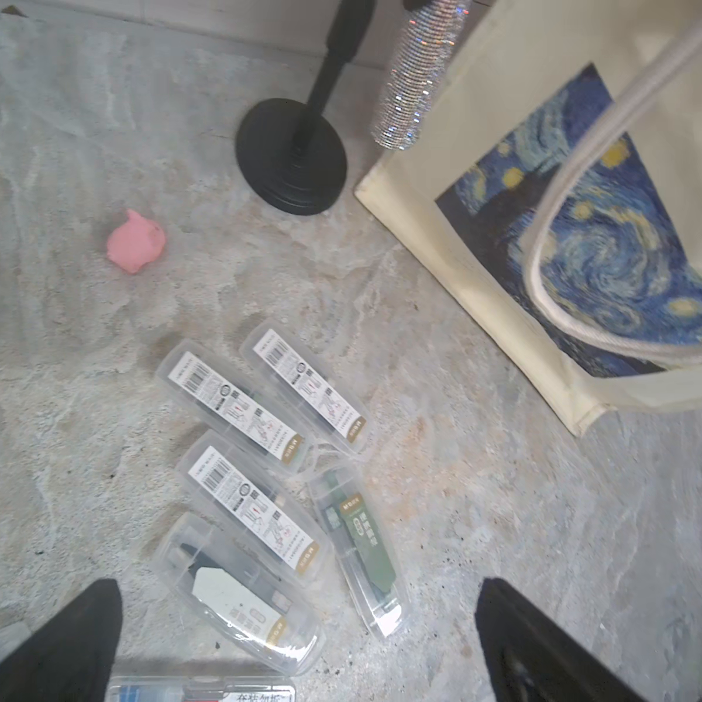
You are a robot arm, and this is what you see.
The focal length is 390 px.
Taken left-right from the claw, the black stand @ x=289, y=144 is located 1.2 centimetres to the left.
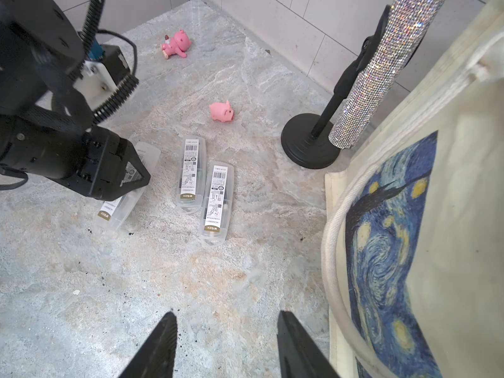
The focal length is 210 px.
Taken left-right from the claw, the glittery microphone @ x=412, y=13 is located 16.3 centimetres to the right.
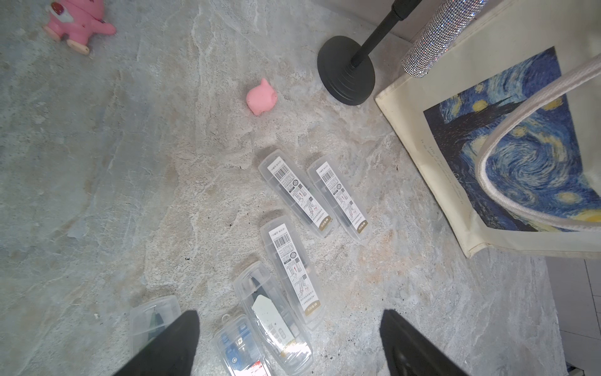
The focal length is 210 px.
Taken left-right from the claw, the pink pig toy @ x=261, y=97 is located 4.0 centimetres to the left.
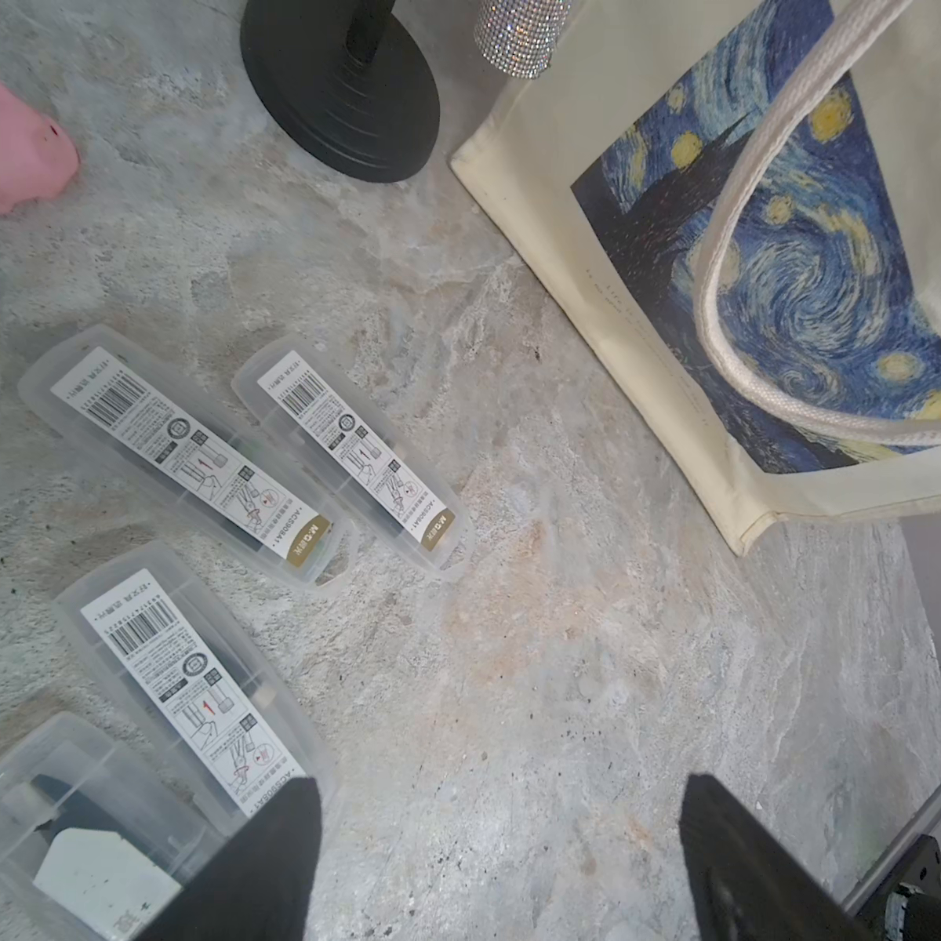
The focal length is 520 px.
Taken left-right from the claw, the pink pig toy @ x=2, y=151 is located 18.7 centimetres to the left.
